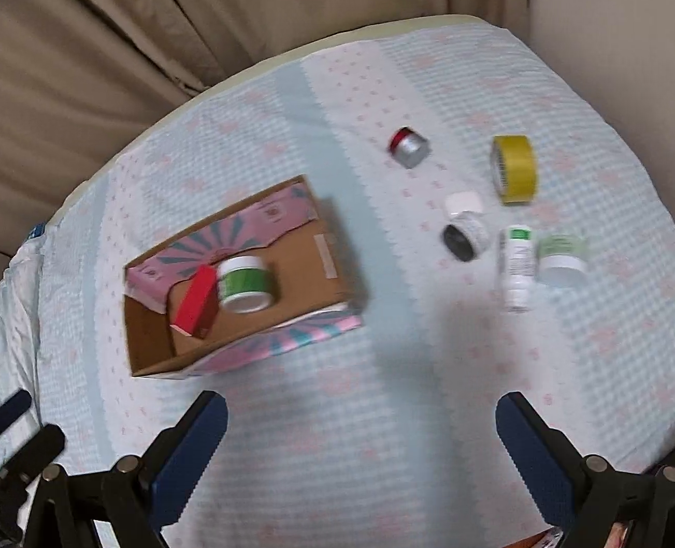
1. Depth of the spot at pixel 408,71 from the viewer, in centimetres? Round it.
I'd estimate 53 cm.
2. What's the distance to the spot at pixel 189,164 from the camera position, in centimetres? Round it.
Its depth is about 59 cm.
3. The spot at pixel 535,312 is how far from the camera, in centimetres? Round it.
It's about 34 cm away.
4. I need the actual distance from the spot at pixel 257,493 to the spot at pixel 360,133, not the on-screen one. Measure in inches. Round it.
23 in
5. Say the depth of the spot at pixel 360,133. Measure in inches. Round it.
The camera is 20 in from the spot at pixel 360,133.
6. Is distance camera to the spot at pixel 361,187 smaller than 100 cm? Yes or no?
yes
